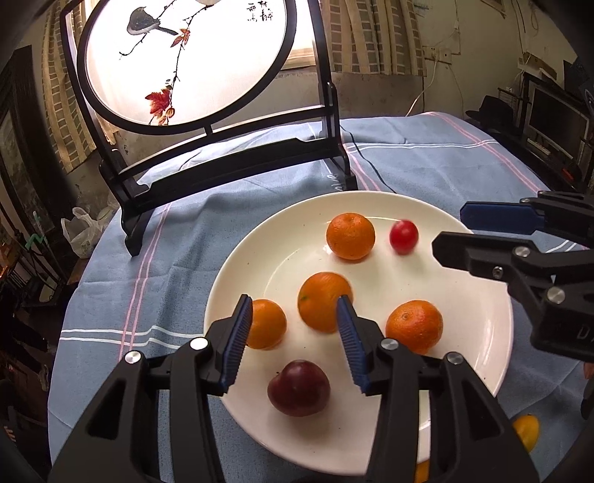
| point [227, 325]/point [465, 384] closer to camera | Point [465, 384]. |
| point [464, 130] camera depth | 40.3 cm. |
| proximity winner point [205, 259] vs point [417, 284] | Point [417, 284]. |
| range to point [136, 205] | 31.4 cm. |
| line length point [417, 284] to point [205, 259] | 23.0 cm. |
